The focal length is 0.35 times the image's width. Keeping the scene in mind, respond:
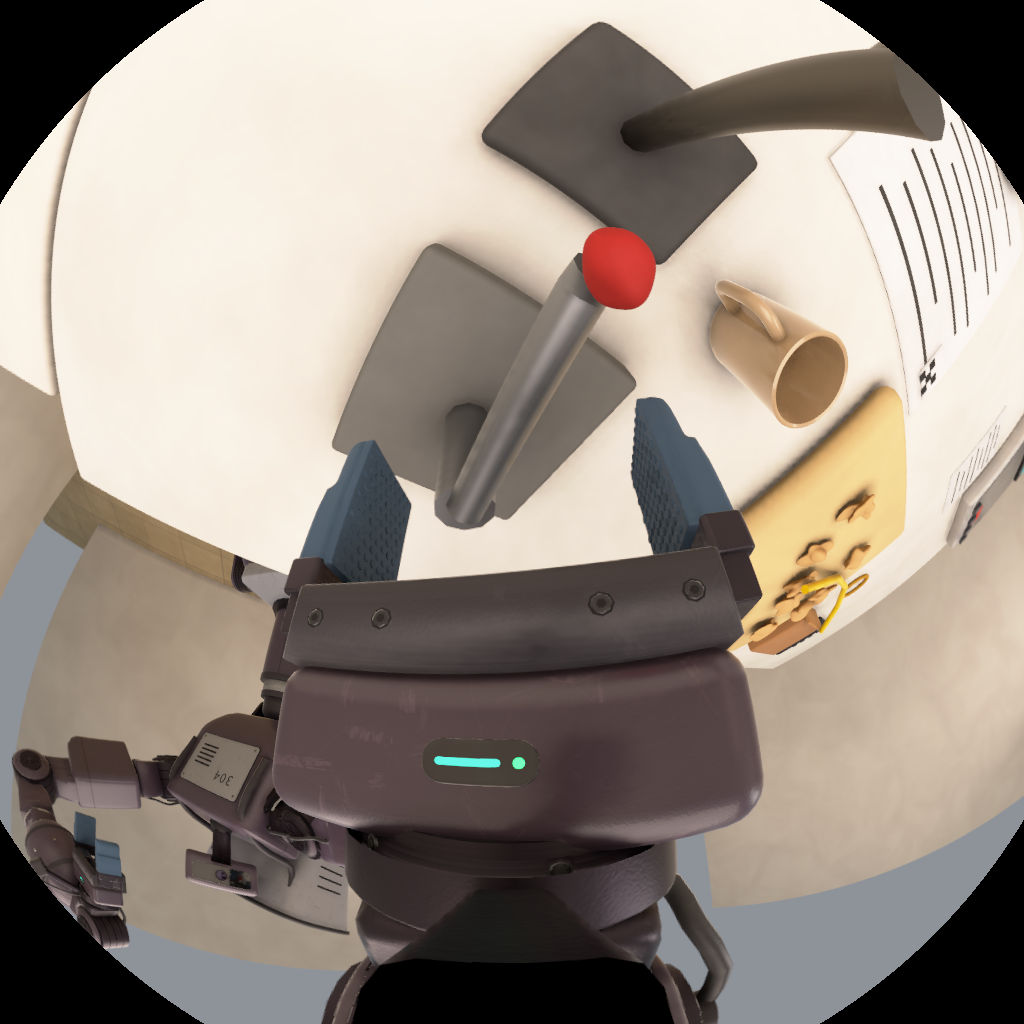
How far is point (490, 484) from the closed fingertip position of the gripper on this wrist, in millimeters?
47

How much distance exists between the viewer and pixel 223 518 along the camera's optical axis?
361mm

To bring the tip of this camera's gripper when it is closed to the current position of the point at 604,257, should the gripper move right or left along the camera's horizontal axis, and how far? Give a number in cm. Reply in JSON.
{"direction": "right", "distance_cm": 2.8}

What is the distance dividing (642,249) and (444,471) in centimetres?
15.5

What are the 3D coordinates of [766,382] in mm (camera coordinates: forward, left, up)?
(187, -169, 86)

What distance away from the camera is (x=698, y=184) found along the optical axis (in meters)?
0.142

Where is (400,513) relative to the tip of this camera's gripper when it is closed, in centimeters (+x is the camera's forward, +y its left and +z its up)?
(0.6, 4.2, -2.1)

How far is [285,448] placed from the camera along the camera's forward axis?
0.301 metres

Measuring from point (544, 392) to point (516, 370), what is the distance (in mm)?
15

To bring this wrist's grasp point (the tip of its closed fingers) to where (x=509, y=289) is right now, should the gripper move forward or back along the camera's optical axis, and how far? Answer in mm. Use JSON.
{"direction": "forward", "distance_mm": 66}

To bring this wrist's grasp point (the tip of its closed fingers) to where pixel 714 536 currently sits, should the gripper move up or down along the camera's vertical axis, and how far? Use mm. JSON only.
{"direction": "down", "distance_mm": 26}

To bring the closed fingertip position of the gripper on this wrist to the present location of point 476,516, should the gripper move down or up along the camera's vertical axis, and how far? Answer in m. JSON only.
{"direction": "down", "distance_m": 0.023}

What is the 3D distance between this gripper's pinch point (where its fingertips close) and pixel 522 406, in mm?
28

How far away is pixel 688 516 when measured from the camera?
7.8 centimetres

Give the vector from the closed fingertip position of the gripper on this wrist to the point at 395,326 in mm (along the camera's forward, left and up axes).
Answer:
(73, 74, 99)

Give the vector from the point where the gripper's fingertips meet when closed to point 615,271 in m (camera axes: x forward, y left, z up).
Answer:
(-0.043, -0.032, 0.050)

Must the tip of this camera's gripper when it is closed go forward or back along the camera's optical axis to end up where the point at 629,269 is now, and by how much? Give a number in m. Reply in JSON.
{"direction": "back", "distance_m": 0.044}

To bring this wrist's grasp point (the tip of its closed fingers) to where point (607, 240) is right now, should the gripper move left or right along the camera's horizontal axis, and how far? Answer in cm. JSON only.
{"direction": "right", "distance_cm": 2.9}

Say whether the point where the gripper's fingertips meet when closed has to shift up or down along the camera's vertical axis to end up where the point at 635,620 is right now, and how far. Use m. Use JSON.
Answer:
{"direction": "down", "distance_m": 0.039}
